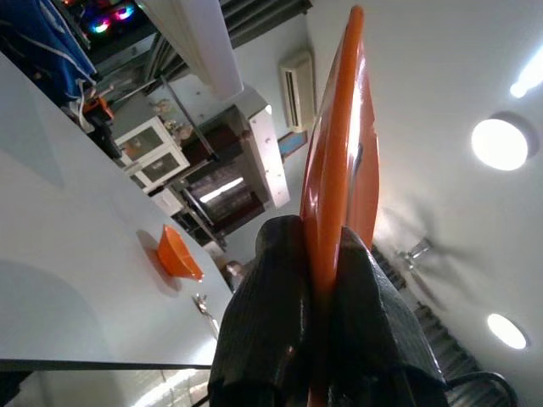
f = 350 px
distance camera pixel (x=330, y=164)
No need to be exact. Answer in a sentence.
I'd estimate 7 cm.
How much distance separates the camera from pixel (x=419, y=331)? No need to be exact. Tell me briefly.
Depth: 6 cm.
Distance of pixel (x=320, y=242) from the lens? No need to be exact. Tell me briefly.
Looks like 7 cm.
which is nearer, pixel (x=58, y=71) or pixel (x=263, y=233)
Answer in a sentence.
Pretty sure it's pixel (x=263, y=233).
how far away is pixel (x=84, y=95) from the camera in this shot
No need to be exact. Answer in a sentence.
The depth is 89 cm.
how far is it pixel (x=263, y=233) to pixel (x=419, y=331)
No need to be exact. Answer in a sentence.
That's roughly 4 cm.
How far into the scene is pixel (x=333, y=119), counting from the camera? No need to be exact. Answer in a sentence.
It's roughly 7 cm from the lens.
